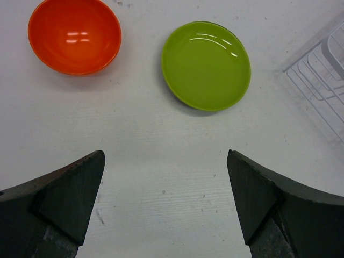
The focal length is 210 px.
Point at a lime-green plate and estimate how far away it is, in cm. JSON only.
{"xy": [207, 64], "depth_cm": 34.3}
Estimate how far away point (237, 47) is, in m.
0.352
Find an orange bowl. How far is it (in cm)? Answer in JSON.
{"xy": [74, 35], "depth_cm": 29.3}
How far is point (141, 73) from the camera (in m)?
0.334
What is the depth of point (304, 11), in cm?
41.3
